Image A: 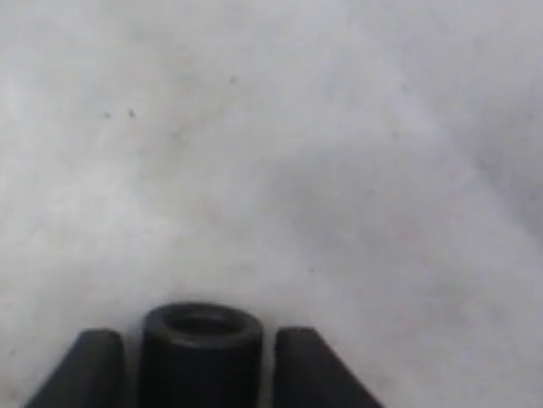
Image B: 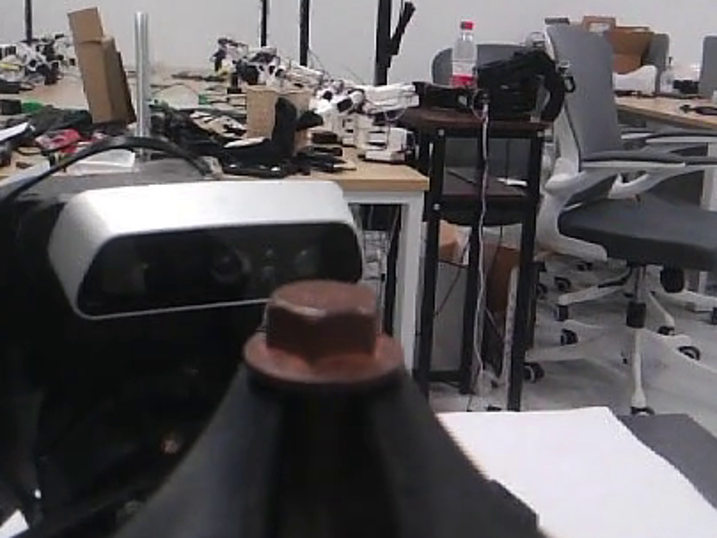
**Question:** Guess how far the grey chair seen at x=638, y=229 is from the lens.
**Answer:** around 265.7cm

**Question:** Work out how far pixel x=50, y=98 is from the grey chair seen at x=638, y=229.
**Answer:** around 200.2cm

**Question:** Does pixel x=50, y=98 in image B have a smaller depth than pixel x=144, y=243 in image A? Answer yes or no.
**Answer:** no

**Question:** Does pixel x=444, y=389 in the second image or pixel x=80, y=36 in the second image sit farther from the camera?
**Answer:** pixel x=444, y=389 in the second image

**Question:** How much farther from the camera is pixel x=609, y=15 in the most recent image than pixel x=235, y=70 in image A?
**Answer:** 480.8cm

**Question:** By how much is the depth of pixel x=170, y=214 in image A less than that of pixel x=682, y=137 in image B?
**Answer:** 306.8cm

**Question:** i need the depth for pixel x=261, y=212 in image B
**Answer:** around 20.0cm

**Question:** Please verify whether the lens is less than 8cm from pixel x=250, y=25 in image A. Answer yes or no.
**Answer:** no

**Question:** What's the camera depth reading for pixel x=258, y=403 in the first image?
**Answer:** around 11.6cm

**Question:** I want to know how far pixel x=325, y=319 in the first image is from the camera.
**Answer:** around 13.0cm

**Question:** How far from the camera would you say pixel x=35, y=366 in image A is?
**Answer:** around 12.4cm

